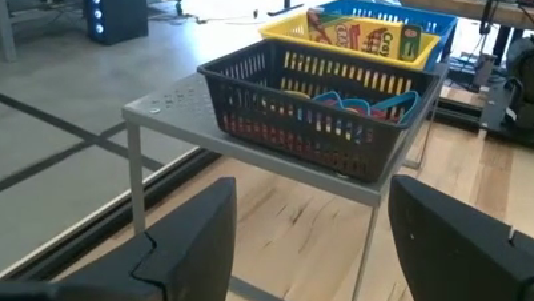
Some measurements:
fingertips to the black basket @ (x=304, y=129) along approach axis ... 17.4 centimeters
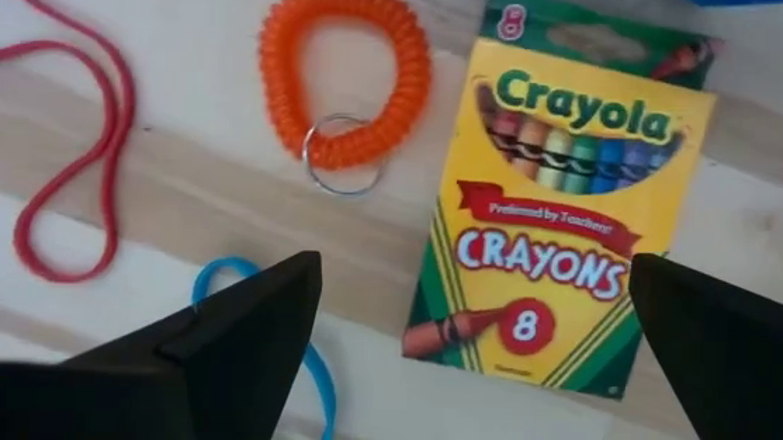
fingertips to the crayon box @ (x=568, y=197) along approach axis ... 2.9 centimeters
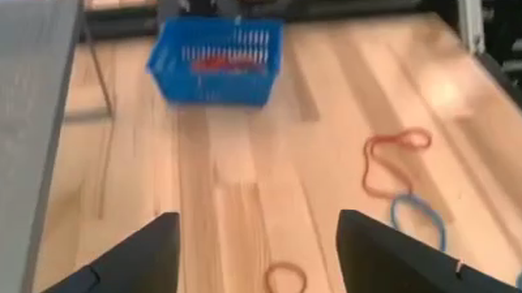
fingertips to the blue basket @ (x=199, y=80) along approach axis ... 39.4 centimeters
